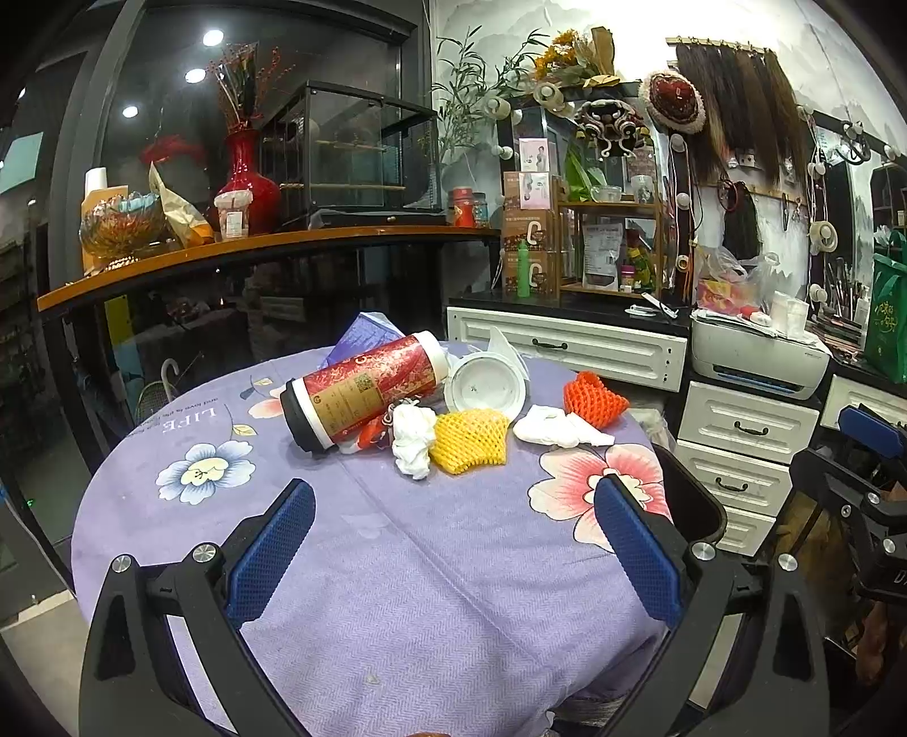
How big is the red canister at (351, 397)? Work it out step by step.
Physical span ≈ 17.9 cm
Opposite edges: (287, 423), (446, 360)
Apparent span = sqrt((446 - 287)^2 + (423 - 360)^2) = 171 px
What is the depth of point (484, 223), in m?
1.288
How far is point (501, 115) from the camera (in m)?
1.108
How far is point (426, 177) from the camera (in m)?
1.366
